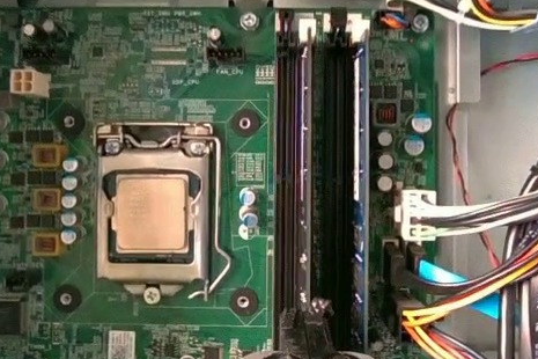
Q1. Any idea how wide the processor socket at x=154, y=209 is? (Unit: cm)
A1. 5 centimetres

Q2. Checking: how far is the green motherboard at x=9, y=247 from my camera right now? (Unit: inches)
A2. 8 inches

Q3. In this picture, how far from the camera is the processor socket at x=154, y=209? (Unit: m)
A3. 0.19 metres

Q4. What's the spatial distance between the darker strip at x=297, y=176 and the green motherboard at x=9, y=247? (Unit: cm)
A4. 13 centimetres

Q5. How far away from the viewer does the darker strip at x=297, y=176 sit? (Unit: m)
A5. 0.19 metres

